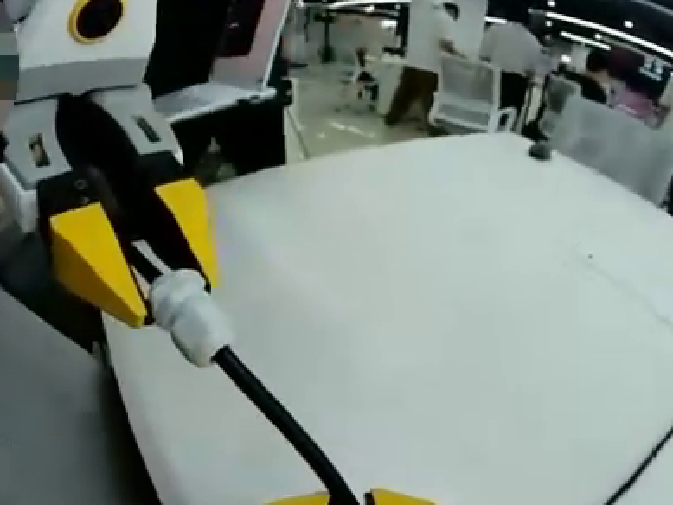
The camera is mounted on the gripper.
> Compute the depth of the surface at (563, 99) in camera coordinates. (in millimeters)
2119 millimeters
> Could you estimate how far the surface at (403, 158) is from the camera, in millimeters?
745 millimeters
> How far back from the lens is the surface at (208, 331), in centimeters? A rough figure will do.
10 centimeters
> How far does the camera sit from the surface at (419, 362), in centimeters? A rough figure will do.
30 centimeters
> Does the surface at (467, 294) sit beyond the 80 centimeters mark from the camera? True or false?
False
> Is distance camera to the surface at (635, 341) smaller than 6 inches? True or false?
False
